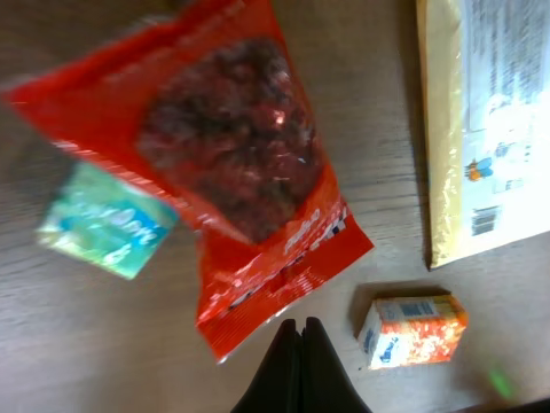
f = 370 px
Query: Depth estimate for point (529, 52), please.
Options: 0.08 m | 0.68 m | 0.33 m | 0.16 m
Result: 0.16 m
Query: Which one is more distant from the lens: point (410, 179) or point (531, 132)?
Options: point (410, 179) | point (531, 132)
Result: point (410, 179)
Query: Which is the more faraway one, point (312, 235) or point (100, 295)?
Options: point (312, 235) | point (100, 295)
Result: point (100, 295)
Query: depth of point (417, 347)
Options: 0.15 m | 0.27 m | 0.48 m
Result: 0.27 m
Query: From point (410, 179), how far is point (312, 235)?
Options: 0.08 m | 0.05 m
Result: 0.08 m
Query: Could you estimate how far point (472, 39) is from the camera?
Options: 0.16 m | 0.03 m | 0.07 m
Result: 0.16 m
